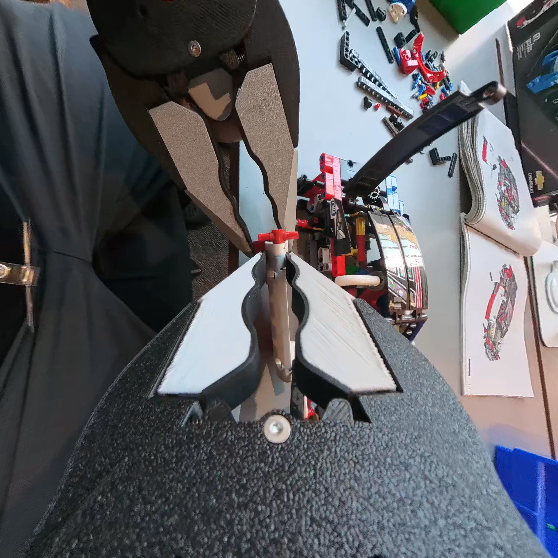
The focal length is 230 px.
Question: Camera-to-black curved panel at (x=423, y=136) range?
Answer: 5.5 inches

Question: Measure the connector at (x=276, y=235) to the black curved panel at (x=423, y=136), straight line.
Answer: 4.2 inches

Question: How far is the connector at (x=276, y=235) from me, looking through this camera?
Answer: 5.4 inches

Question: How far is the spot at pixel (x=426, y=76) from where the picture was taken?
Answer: 14.3 inches

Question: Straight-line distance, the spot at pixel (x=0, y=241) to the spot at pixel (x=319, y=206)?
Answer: 10.6 inches

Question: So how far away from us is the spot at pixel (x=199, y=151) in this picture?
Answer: 5.2 inches

